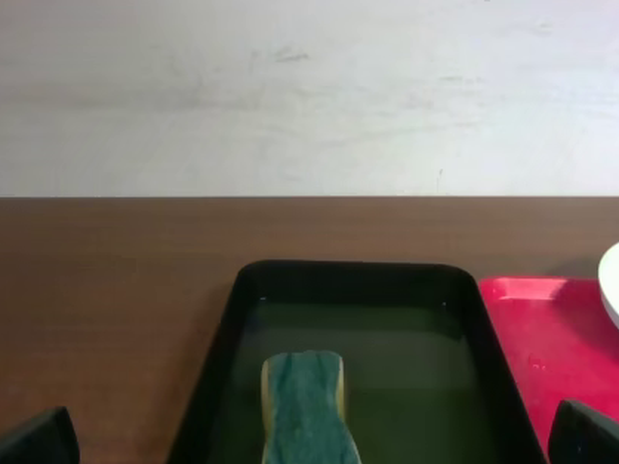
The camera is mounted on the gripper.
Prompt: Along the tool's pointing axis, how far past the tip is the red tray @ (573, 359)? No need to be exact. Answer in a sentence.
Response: The forward distance from the fingertips along the tool axis to the red tray @ (573, 359) is 8 inches.

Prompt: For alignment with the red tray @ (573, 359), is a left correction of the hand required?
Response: no

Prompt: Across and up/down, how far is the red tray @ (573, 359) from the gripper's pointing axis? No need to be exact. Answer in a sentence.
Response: In the gripper's frame, pointing the fingers straight at the red tray @ (573, 359) calls for a shift of 7 inches right and 6 inches down.

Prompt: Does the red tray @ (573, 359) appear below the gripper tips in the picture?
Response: No.

